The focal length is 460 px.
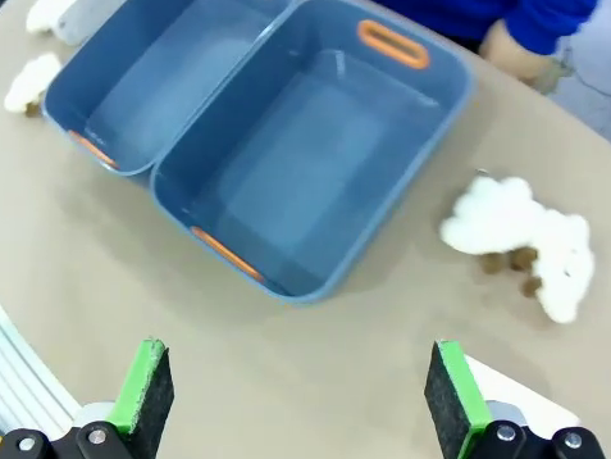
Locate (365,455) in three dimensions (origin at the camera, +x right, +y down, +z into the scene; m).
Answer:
(0.060, 0.218, 0.411)

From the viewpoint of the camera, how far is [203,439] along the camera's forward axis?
435 millimetres

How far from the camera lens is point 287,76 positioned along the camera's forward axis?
0.506m

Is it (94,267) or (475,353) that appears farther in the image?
(94,267)

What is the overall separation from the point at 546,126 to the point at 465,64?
0.148 m

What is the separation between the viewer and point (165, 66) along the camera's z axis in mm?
556

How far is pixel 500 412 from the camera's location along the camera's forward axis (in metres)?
0.103

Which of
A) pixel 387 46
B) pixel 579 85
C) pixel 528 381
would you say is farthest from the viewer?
pixel 579 85

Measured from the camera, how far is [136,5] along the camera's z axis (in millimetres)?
505

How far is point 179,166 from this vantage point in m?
0.445

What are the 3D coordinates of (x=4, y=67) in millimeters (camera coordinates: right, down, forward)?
(-501, -273, 629)

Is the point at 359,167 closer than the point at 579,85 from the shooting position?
Yes

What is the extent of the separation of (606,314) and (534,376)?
4.12 inches

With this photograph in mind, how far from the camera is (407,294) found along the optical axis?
1.472ft

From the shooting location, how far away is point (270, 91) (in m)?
0.501

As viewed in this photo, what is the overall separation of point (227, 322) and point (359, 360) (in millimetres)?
139

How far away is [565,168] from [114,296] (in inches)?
20.68

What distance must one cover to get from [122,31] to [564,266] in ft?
1.846

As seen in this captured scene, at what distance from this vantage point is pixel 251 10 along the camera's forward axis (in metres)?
0.551

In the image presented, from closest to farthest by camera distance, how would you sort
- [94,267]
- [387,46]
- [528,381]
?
[528,381] < [387,46] < [94,267]

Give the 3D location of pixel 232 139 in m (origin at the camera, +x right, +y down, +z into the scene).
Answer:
(-0.078, -0.098, 0.491)

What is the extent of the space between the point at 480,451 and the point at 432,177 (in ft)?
1.354
